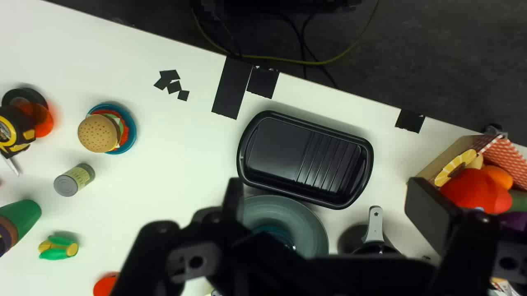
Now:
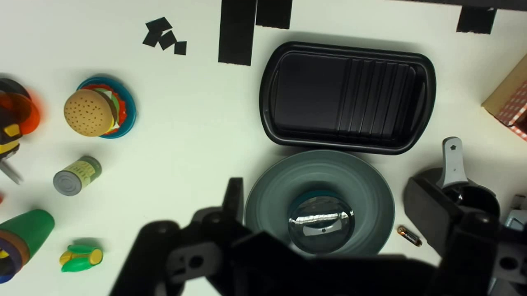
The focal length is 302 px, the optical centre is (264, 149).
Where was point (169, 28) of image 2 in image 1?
[178, 78]
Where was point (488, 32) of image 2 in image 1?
[417, 131]
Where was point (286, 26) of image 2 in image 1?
[269, 96]
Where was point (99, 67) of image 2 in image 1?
[112, 96]
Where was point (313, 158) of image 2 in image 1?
[272, 200]
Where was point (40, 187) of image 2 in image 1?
[36, 181]
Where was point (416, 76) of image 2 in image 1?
[361, 154]
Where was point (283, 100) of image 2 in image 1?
[256, 151]
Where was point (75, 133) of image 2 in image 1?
[82, 147]
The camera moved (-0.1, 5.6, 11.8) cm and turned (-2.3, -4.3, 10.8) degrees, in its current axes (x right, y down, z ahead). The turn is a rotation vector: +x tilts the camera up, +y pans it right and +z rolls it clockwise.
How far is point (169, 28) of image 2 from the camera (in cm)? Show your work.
In image 1: (178, 78)
Lens distortion: small
Corrected for the turn = (178, 78) rotated by (2.3, 4.3, -10.8) degrees = (189, 82)
Disparity in y = 82 - 28 = 54 px
Pixels from centre = 82 - 149 = -67 px
Depth = (focal length · move down - pixels from centre · move ahead) / disparity = (302 · 5.6 - (-67) · 11.8) / 54 = (1691.2 - (-790.6)) / 54 = 2481.8 / 54 = 46.0 cm
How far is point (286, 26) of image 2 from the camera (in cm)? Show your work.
In image 1: (269, 96)
Lens distortion: small
Corrected for the turn = (269, 96) rotated by (2.3, 4.3, -10.8) degrees = (280, 81)
Disparity in y = 81 - 26 = 55 px
Pixels from centre = 81 - 149 = -68 px
Depth = (focal length · move down - pixels from centre · move ahead) / disparity = (302 · 5.6 - (-68) · 11.8) / 55 = (1691.2 - (-802.4)) / 55 = 2493.6 / 55 = 45.3 cm
